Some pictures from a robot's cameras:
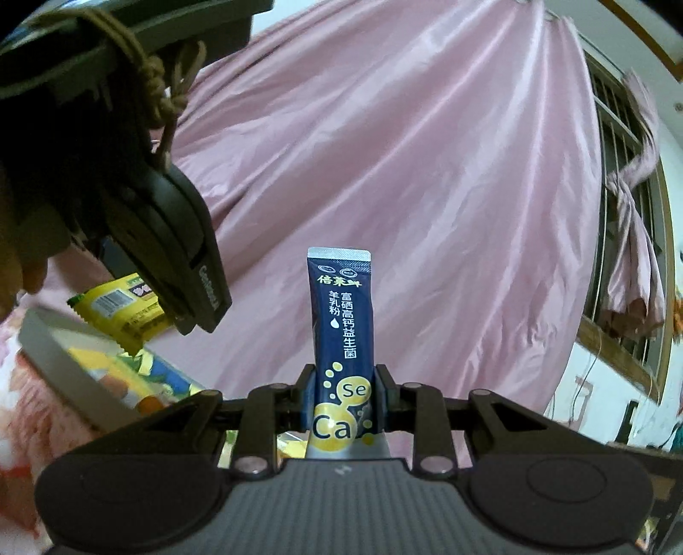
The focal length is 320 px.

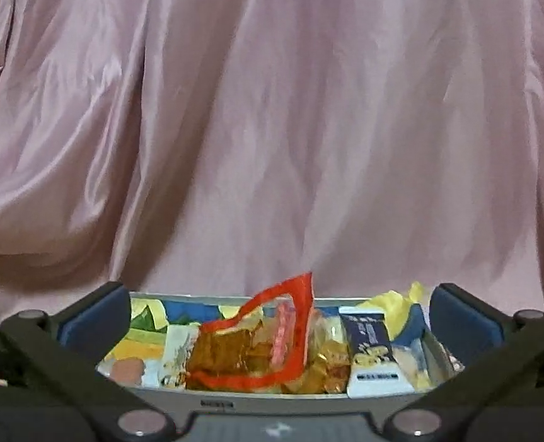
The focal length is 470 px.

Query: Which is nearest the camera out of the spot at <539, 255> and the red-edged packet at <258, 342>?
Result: The red-edged packet at <258, 342>, it seems.
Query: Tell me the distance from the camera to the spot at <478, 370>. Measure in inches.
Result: 3 inches or so.
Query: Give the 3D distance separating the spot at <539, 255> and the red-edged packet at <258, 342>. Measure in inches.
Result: Roughly 19 inches in a straight line.
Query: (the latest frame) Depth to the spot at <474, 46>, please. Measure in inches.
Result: Its depth is about 21 inches.
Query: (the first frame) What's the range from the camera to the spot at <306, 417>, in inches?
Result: That's 4 inches.
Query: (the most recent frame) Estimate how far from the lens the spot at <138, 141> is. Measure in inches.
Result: Approximately 21 inches.
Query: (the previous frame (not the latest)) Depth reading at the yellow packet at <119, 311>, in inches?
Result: 7 inches from the camera.
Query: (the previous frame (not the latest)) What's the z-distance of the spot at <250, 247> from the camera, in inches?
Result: About 21 inches.
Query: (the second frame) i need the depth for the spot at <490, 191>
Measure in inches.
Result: Its depth is about 23 inches.
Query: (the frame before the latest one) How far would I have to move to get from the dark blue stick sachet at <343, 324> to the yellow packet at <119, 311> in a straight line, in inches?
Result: Just about 6 inches.
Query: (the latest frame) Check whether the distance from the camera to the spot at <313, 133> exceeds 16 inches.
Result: Yes.
